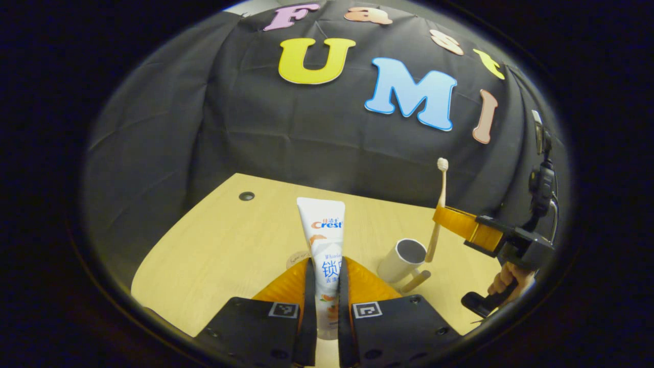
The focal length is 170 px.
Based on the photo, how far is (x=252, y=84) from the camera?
609 millimetres

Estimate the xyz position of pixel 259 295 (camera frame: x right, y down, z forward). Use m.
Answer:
(-0.041, 0.074, 0.074)

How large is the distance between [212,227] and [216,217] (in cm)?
5.0

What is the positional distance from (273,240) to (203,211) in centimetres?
29.0

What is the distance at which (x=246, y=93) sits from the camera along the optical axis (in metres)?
0.630

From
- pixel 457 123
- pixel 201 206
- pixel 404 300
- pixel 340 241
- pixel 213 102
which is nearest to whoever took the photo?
pixel 404 300

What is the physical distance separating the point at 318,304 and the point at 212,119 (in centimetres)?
104.0

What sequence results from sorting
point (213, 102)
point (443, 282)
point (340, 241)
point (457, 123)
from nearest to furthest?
point (340, 241) → point (443, 282) → point (457, 123) → point (213, 102)

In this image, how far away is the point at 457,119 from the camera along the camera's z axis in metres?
0.534

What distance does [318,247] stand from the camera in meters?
0.115

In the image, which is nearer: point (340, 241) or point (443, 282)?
point (340, 241)

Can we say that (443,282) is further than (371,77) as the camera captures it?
No

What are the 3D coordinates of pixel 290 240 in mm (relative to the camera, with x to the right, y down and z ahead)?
(-99, 161, 424)

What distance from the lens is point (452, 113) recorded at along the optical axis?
52.7cm

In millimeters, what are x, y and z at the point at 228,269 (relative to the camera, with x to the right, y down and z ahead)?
(-227, 211, 284)

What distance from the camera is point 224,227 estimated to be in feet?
1.334

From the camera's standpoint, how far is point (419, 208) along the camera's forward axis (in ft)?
2.333

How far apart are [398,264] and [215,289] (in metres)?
0.397

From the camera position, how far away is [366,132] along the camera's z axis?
0.690 m

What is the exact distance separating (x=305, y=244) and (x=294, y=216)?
13.7 centimetres

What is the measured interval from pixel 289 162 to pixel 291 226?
41.5 centimetres

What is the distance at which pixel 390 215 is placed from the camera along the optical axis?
0.616 metres
